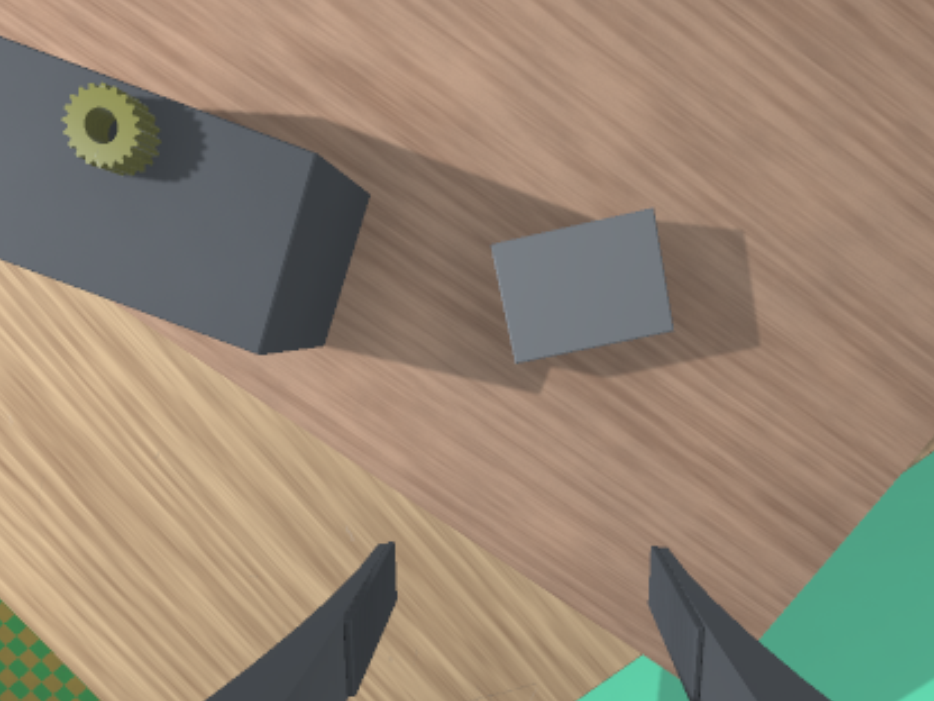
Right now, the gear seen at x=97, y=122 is 222 millimeters from the gripper tips.
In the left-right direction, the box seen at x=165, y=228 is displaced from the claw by 140 millimeters left.
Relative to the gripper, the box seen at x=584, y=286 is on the right.
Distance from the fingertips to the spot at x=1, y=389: 324 millimeters.
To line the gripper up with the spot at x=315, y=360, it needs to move 111 millimeters left.
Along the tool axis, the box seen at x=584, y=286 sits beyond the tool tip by 103 millimeters.
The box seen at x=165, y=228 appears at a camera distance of 193 millimeters.
